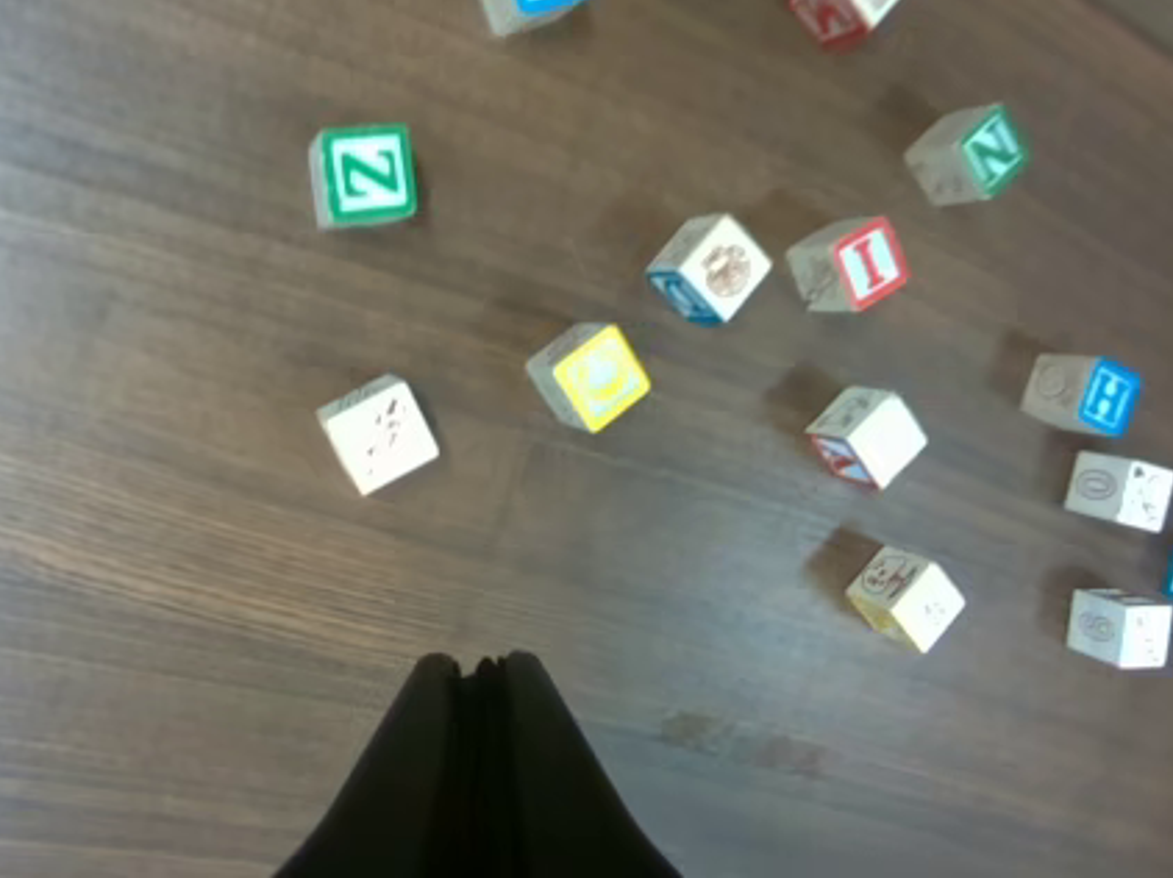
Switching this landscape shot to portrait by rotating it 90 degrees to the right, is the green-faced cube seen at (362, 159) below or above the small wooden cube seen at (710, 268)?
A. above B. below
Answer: A
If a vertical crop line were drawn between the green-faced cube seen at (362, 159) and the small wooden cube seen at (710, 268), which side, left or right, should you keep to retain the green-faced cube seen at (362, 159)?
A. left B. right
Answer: A
